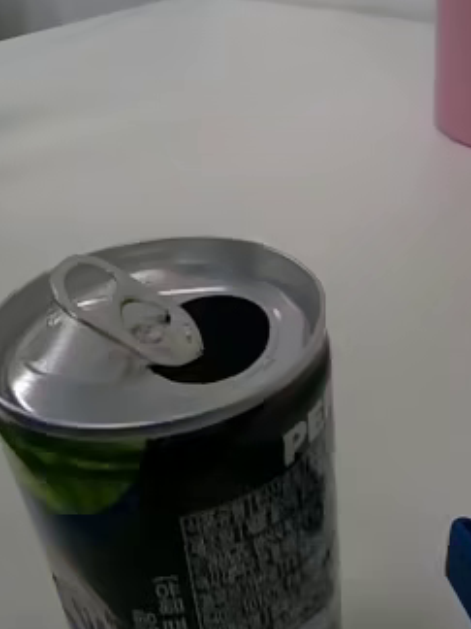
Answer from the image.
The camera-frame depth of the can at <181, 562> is ten centimetres.
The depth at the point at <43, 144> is fifty-five centimetres.
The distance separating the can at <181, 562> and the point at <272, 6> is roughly eighty-eight centimetres.
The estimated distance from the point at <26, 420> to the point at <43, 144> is forty-eight centimetres.
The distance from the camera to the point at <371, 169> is forty-four centimetres.
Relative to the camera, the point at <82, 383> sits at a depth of ten centimetres.
